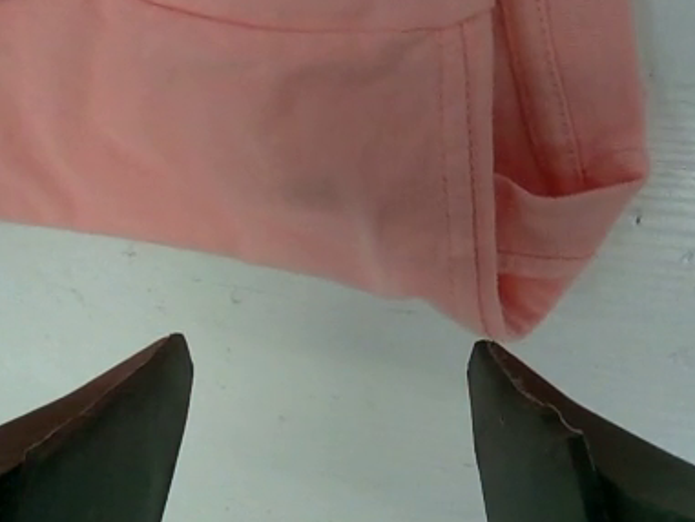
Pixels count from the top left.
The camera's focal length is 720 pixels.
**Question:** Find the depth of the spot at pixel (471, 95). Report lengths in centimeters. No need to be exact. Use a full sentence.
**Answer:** Relative to the camera, the spot at pixel (471, 95) sits at a depth of 18cm.

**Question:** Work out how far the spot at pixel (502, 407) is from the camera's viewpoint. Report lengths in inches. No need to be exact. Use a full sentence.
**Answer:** Along the camera's viewing axis, the spot at pixel (502, 407) is 5in out.

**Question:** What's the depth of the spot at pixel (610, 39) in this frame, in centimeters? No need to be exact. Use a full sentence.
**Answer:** Along the camera's viewing axis, the spot at pixel (610, 39) is 16cm out.

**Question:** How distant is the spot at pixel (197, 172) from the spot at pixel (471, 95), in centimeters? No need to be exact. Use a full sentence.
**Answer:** The distance from the spot at pixel (471, 95) to the spot at pixel (197, 172) is 9cm.

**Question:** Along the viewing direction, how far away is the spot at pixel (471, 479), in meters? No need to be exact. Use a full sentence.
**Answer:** Seen from the camera, the spot at pixel (471, 479) lies at a depth of 0.24m.

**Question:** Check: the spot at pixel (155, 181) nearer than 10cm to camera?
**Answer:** no

